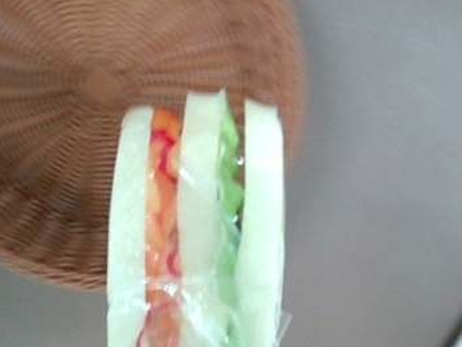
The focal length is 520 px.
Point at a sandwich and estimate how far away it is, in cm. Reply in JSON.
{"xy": [196, 306], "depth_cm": 11.9}
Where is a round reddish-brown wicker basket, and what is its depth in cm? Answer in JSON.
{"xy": [20, 80], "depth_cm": 38.9}
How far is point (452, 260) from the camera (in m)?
0.430
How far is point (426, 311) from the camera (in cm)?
44.2
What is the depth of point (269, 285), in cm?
13.0
